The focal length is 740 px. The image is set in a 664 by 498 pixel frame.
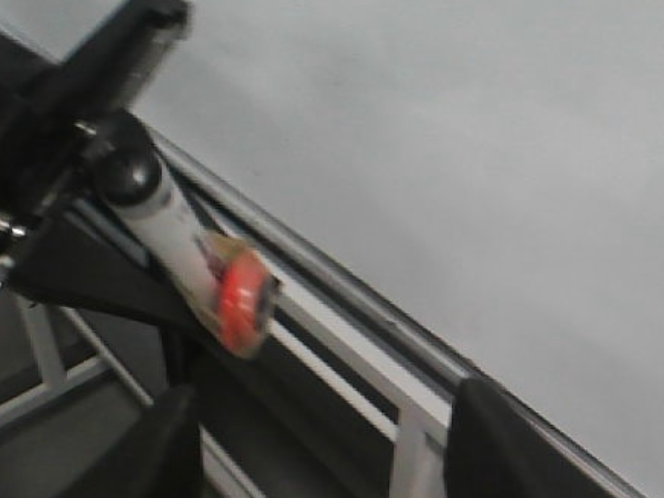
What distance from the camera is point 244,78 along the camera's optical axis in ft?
1.42

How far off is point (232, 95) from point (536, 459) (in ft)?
1.28

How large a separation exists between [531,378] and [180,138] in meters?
0.30

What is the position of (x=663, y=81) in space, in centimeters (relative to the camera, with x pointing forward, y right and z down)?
(24.6, 10.9, -5.5)

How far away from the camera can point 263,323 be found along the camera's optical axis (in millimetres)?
214

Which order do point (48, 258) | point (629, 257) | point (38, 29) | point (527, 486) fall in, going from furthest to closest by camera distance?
point (38, 29) > point (629, 257) > point (48, 258) > point (527, 486)

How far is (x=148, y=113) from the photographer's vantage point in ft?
1.80

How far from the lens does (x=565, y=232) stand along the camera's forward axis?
0.997ft

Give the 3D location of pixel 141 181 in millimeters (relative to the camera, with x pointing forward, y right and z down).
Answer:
(166, -42, -15)

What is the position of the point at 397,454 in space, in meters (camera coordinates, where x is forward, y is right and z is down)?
(0.483, 0.042, 0.132)

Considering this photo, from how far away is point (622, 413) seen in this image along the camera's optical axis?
1.067 ft

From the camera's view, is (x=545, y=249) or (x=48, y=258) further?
(x=545, y=249)

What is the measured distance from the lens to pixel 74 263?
21.5 cm

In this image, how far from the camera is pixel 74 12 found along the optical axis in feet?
1.87

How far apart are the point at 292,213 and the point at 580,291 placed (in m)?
0.20

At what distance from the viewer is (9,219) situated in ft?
0.68

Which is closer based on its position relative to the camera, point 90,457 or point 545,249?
point 545,249

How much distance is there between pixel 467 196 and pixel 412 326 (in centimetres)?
10.4

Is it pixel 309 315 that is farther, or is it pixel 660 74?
pixel 309 315

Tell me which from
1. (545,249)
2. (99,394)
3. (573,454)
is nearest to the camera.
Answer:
(545,249)

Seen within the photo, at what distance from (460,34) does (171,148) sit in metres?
0.29

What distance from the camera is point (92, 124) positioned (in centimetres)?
21.6

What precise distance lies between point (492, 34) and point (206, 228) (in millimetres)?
139
